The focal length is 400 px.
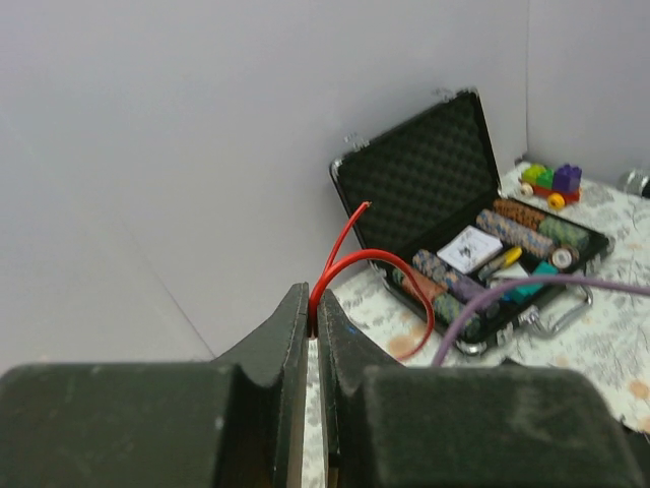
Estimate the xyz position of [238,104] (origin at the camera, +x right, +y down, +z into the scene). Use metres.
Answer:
(-0.106, -0.194, 0.537)

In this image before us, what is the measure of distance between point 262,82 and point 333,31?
5.04 inches

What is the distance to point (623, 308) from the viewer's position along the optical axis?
1.780 ft

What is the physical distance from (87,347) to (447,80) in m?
0.724

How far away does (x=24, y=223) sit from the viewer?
472mm

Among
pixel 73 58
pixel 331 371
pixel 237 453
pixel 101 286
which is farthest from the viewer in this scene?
pixel 101 286

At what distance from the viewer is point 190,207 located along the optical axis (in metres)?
0.564

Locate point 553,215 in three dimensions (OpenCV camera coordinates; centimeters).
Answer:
(39.6, -5.5, 66.2)

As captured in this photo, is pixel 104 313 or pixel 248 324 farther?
pixel 248 324

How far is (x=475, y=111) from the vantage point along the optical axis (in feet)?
2.250

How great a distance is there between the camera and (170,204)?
54.9cm

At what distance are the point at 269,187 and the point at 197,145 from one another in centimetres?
12.6

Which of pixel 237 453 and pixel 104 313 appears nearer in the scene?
pixel 237 453

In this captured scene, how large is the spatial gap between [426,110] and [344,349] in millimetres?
650

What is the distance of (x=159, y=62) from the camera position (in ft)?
1.546

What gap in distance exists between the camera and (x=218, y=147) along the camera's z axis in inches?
21.63

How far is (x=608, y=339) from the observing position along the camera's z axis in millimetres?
518

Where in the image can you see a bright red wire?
[350, 259]
